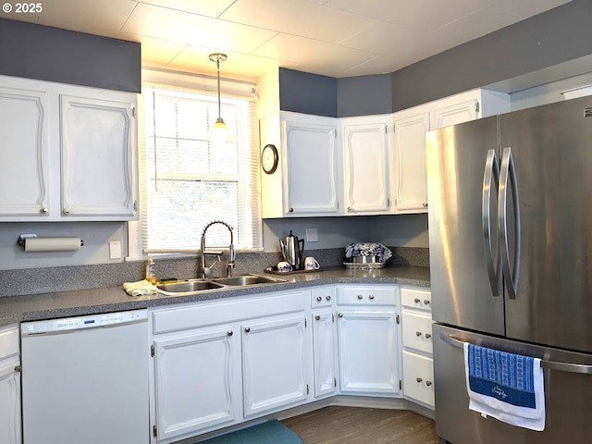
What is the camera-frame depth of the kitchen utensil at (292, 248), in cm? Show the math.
Opposite edges: (292, 231), (292, 269)
Real size across the line of sight: about 29.2 cm
Size in pixels = 269 - 231 = 38 px
Focal length: about 450 px
Depth = focal length * real size / size in pixels = 450 * 29.2 / 38 = 345.8 cm
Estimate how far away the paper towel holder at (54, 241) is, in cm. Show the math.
Opposite edges: (17, 242), (84, 242)
Real size across the line of sight: about 39.0 cm
Size in pixels = 84 - 17 = 67 px
Depth = focal length * real size / size in pixels = 450 * 39.0 / 67 = 261.9 cm
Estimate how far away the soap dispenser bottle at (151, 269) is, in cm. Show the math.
Opposite edges: (149, 255), (153, 284)
Real size across the line of sight: about 19.3 cm
Size in pixels = sqrt((153 - 149)^2 + (284 - 255)^2) = 29 px
Depth = focal length * real size / size in pixels = 450 * 19.3 / 29 = 299.5 cm
